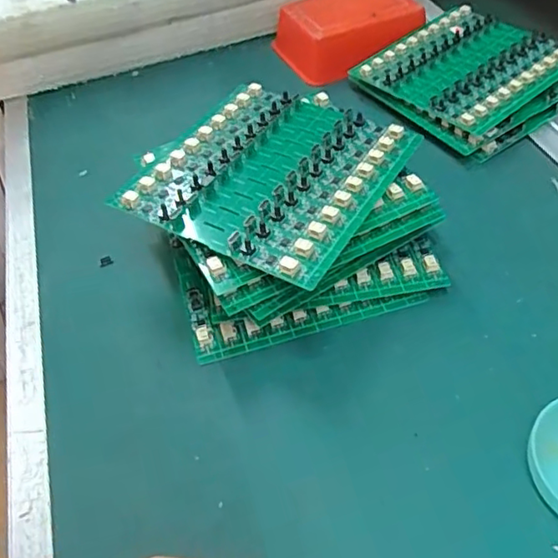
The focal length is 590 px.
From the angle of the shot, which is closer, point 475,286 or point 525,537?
point 525,537

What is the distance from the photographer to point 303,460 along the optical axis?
29.4 cm

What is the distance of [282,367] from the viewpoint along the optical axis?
12.96 inches

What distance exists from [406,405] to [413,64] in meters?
0.302

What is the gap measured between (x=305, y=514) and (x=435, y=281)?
150 mm

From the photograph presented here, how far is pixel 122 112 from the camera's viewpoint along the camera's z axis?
50.3cm

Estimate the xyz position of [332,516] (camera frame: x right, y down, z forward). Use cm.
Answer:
(2.5, 10.8, 27.6)

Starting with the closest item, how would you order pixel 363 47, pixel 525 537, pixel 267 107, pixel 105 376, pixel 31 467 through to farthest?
pixel 525 537
pixel 31 467
pixel 105 376
pixel 267 107
pixel 363 47

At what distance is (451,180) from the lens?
1.353 feet

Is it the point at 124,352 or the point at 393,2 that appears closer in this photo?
the point at 124,352

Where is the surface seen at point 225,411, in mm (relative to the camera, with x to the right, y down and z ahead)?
(-28, 69, 315)

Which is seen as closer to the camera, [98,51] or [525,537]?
[525,537]

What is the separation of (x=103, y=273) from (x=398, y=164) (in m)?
0.202

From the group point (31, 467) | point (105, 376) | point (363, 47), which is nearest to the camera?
point (31, 467)

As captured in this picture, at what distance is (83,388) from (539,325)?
0.258 meters

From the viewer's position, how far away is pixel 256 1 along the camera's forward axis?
21.93 inches

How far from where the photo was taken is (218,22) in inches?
21.88

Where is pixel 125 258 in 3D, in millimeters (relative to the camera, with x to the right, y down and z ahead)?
(-102, -14, 394)

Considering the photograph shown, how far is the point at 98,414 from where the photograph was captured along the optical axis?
0.320 metres

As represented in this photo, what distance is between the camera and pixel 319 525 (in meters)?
0.273

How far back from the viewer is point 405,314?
13.67 inches

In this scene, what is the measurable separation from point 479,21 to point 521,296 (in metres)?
0.290

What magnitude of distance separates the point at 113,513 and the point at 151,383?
0.229 ft
